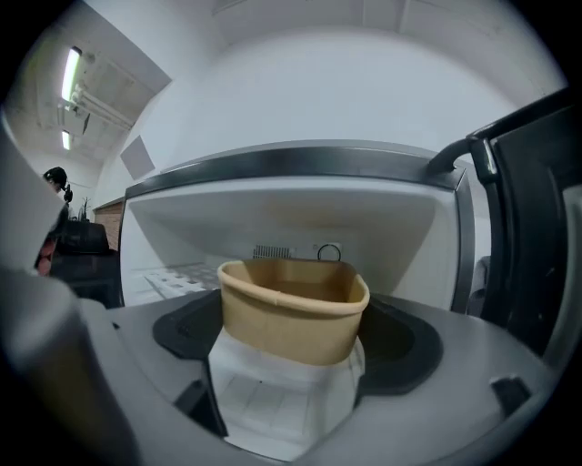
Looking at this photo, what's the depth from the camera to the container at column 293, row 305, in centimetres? 5.9 cm.
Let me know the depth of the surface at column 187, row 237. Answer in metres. 0.260 m.
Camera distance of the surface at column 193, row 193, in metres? 0.097 m.
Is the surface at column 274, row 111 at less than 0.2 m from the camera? No.
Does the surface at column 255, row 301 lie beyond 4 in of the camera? No.
